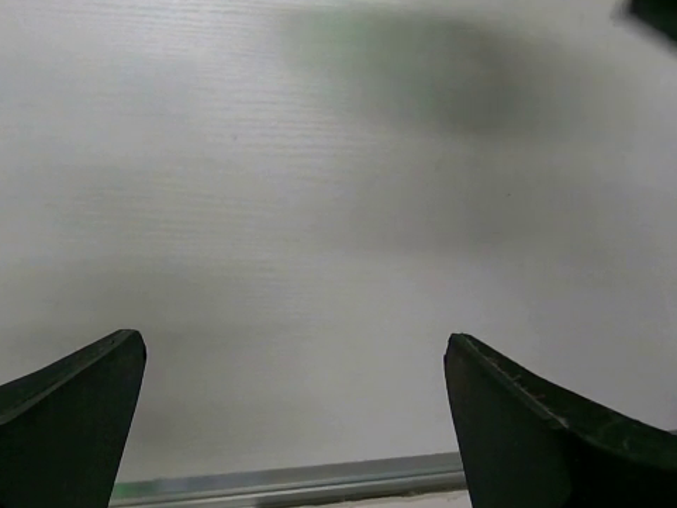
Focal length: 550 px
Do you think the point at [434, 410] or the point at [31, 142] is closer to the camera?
point at [31, 142]
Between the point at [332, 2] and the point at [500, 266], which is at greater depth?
point at [500, 266]
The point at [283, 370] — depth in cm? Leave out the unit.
34.0
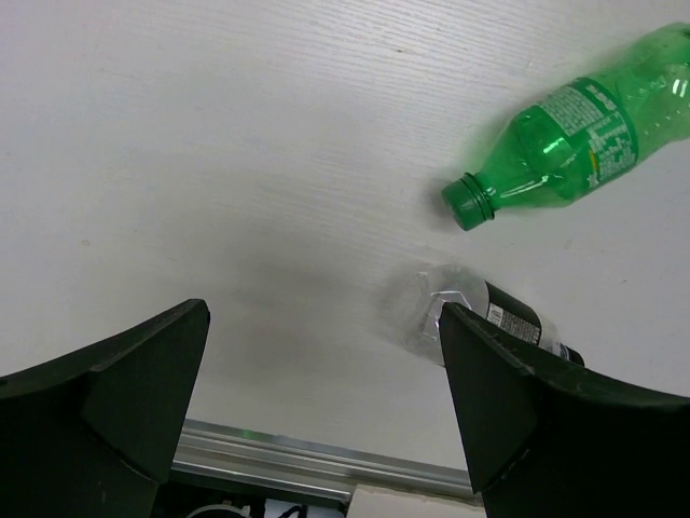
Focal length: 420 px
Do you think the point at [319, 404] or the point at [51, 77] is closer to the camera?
point at [51, 77]
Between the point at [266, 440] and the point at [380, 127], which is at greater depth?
point at [266, 440]
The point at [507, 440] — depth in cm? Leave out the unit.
8.9
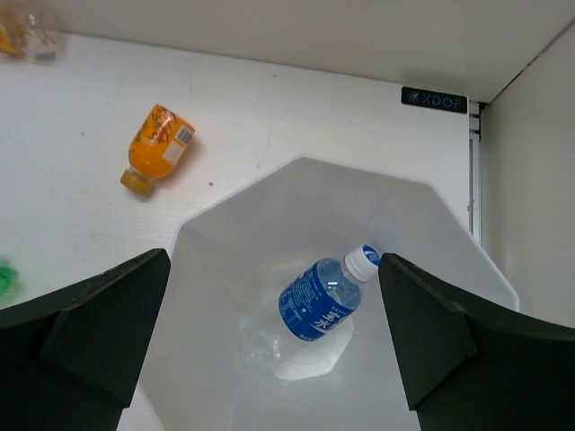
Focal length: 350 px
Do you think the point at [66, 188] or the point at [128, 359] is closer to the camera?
point at [128, 359]
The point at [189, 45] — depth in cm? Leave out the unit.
55.6
